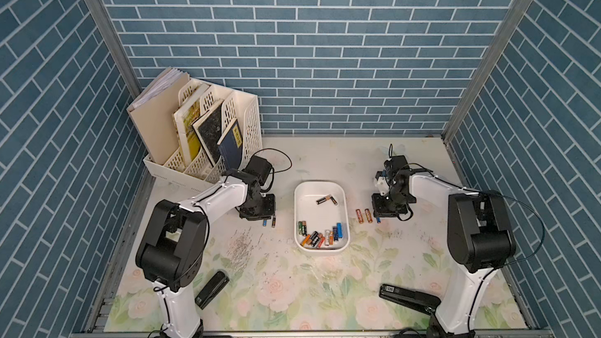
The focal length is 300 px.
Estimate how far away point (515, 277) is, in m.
0.914
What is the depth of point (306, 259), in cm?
90.8
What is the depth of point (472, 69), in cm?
104.9
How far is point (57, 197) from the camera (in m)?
0.730
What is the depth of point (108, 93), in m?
0.945
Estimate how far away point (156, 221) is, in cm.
51.4
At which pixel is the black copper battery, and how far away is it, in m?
(321, 200), 1.028 m
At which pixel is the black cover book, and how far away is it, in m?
(208, 128), 0.993 m
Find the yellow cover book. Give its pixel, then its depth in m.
(189, 141), 0.996 m
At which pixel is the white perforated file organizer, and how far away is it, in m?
(217, 126), 1.018 m
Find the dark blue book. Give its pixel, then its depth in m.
(232, 144), 1.055 m
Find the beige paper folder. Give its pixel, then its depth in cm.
(152, 110), 90.6 cm
